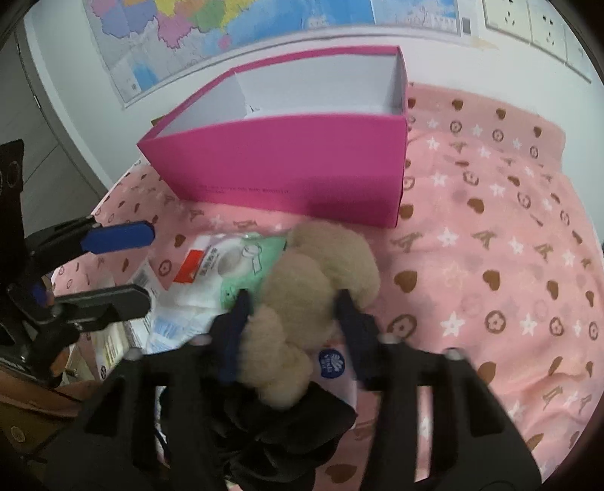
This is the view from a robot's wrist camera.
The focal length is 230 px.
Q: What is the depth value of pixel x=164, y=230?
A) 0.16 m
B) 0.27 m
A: B) 0.27 m
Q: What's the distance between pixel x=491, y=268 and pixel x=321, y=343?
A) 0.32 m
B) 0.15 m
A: B) 0.15 m
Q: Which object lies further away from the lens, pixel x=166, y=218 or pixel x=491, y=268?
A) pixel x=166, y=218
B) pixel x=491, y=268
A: A) pixel x=166, y=218
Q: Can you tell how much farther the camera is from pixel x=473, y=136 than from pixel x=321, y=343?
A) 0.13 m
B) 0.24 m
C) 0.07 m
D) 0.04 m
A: A) 0.13 m
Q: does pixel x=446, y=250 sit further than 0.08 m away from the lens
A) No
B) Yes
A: B) Yes
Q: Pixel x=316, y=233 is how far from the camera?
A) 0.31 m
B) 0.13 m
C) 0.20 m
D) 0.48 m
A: B) 0.13 m
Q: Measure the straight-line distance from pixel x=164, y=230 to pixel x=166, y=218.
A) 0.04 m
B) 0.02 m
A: B) 0.02 m
